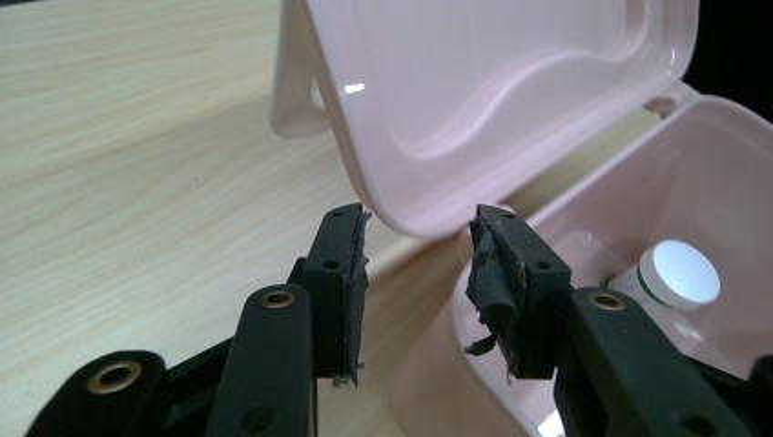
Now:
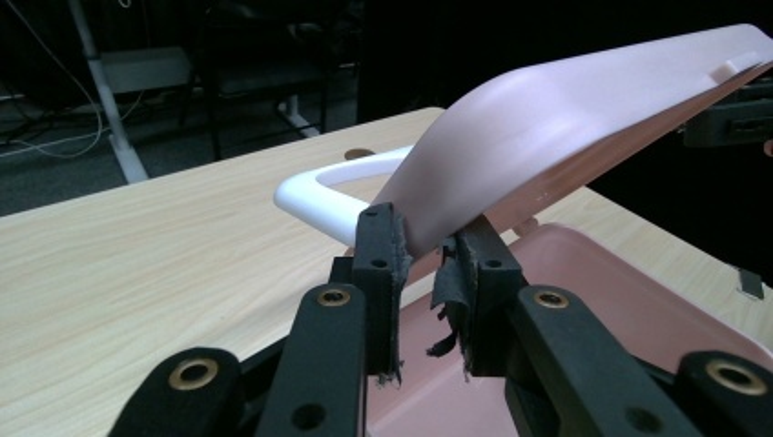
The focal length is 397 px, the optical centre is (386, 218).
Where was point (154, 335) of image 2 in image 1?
[106, 197]
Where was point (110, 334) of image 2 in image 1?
[45, 192]
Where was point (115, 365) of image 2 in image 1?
[56, 231]
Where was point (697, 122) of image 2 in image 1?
out of view
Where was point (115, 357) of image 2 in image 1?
[55, 222]
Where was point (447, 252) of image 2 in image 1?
on the gripper
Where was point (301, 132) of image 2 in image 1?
out of view
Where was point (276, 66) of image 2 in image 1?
out of view
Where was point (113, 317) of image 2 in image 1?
[48, 172]
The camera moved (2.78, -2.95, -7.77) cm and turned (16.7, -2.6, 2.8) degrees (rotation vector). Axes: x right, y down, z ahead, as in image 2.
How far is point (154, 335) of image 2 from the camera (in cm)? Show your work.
In image 1: (106, 197)
Lens distortion: small
Corrected for the turn = (106, 197) rotated by (-16.7, 2.6, -2.8) degrees = (126, 327)
Shift in x = 126 - 154 = -28 px
Pixels from centre = 126 - 386 = -260 px
Depth = (focal length * move right - pixels from centre * move ahead) / shift = (397 * 2.78 - (-260) * (-7.77)) / (-28) = (1103.66 - 2020.2) / (-28) = -916.54 / (-28) = 32.7 cm
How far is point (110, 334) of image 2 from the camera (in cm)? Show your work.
In image 1: (45, 192)
Lens distortion: small
Corrected for the turn = (45, 192) rotated by (-16.7, 2.6, -2.8) degrees = (68, 324)
Shift in x = 68 - 110 = -42 px
Pixels from centre = 68 - 386 = -318 px
Depth = (focal length * move right - pixels from centre * move ahead) / shift = (397 * 2.78 - (-318) * (-7.77)) / (-42) = (1103.66 - 2470.86) / (-42) = -1367.2 / (-42) = 32.6 cm
